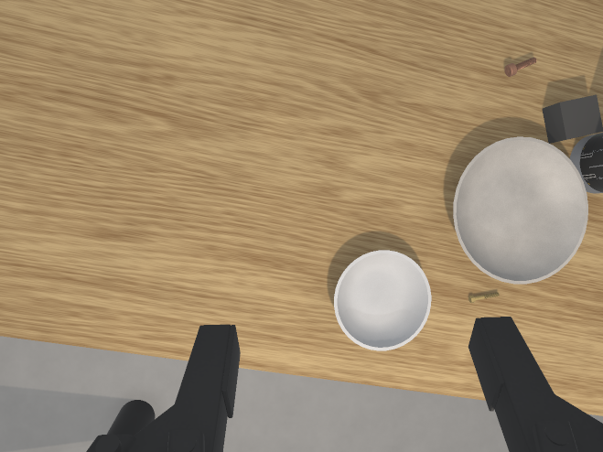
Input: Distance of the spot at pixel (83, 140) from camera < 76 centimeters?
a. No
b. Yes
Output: b. Yes
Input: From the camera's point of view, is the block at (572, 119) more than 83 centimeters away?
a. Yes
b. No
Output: b. No
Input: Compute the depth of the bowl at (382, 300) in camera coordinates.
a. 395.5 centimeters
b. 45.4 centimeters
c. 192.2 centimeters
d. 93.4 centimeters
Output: b. 45.4 centimeters
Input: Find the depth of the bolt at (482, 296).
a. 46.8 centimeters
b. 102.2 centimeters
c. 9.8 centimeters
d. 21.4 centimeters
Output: a. 46.8 centimeters
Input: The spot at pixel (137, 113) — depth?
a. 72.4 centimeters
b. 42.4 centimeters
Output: b. 42.4 centimeters
